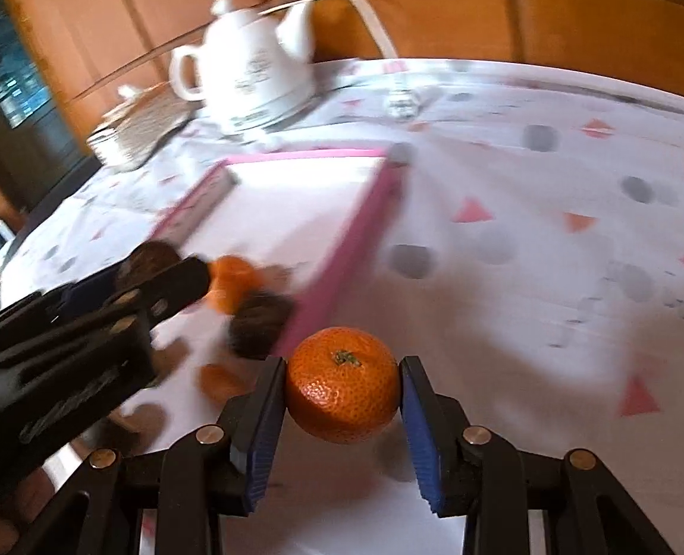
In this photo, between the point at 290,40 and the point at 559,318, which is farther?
the point at 290,40

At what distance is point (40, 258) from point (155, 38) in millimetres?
527

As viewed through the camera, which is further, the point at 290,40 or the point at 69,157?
the point at 69,157

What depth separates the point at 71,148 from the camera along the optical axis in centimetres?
297.8

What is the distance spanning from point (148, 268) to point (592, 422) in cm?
22.5

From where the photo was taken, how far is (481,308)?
19.9cm

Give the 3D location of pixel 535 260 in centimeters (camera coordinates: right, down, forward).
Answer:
(12.3, -1.0, 21.0)

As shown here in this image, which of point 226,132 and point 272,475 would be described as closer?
point 272,475

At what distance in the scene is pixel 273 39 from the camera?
377 millimetres

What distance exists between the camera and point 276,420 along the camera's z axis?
98 mm

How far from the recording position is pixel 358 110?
1.351ft

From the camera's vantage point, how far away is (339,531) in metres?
0.138

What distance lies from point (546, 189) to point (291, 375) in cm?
24.1

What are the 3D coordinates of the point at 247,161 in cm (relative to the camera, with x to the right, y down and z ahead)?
(-9.4, -11.6, 34.6)

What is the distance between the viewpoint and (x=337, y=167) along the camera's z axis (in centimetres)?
30.3

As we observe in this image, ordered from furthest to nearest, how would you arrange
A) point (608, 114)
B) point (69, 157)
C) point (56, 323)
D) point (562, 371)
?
point (69, 157) → point (608, 114) → point (562, 371) → point (56, 323)

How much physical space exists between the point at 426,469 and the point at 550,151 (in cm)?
29.9

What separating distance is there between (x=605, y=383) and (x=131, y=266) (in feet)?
0.811

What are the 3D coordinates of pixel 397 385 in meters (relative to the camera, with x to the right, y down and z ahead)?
(0.017, 0.034, 0.111)

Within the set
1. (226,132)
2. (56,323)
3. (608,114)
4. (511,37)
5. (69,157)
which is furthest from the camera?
(69,157)

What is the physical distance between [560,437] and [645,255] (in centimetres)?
14.5

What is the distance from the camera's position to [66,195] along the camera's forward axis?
64.0 centimetres

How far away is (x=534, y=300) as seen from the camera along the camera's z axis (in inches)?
7.58
